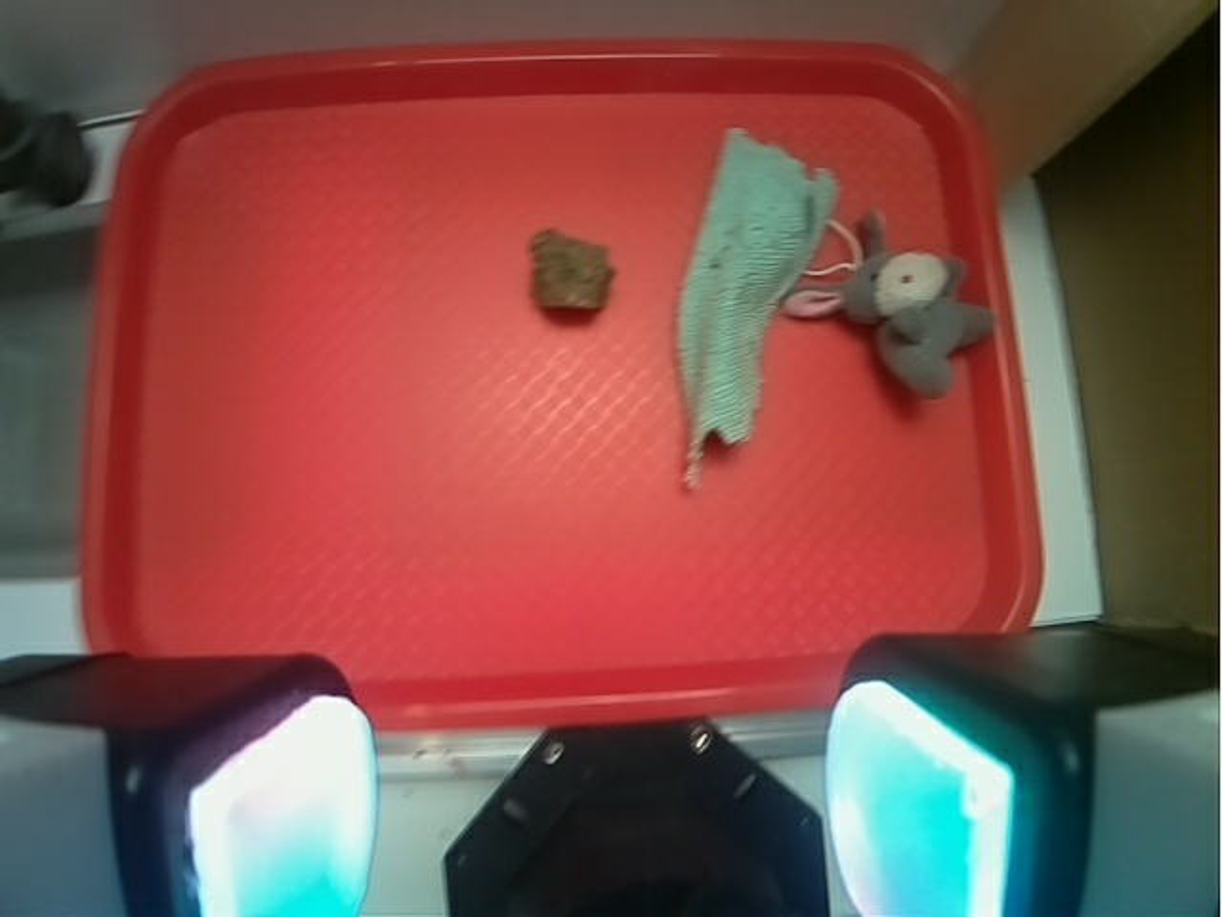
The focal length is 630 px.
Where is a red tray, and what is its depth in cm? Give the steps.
Position in the image: (375, 467)
Endpoints: (91, 397), (1019, 370)
Size in the image = √((1019 - 91)² + (397 - 370)²) = 928 px
True size ≈ 39.8 cm
Distance from the camera = focal length · true size / size in the image = 630 · 39.8 / 928 = 27.0 cm
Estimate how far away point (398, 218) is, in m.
0.280
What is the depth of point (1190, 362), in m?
0.216
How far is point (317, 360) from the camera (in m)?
0.271
